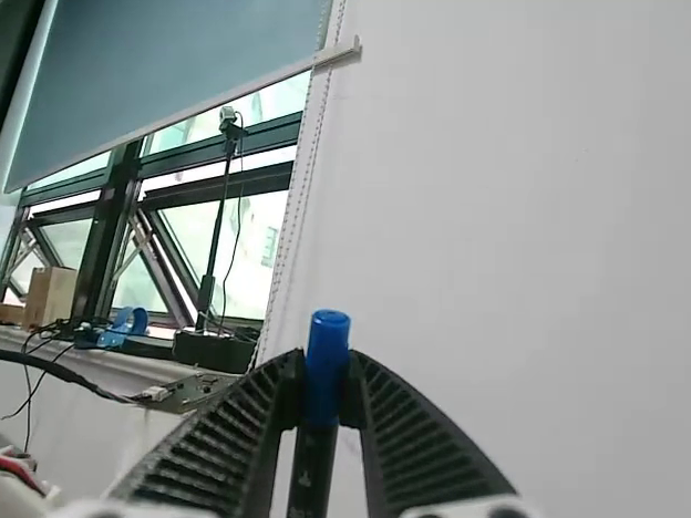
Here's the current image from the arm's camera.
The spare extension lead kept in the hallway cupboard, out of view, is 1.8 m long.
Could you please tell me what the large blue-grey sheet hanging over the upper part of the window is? A roller blind
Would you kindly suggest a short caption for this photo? Gripper holding a blue-tipped pen-like object
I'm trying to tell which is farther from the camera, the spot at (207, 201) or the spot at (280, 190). spot at (207, 201)
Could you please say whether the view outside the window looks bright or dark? Bright
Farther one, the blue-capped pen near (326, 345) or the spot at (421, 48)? spot at (421, 48)
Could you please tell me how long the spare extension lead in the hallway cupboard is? 1.8 m
